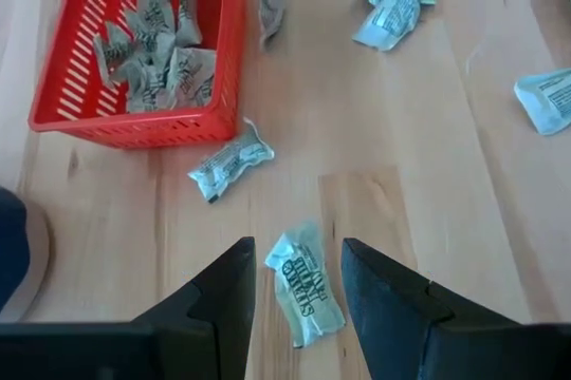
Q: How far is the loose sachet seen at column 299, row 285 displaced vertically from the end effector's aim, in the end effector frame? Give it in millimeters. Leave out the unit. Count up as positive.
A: -48
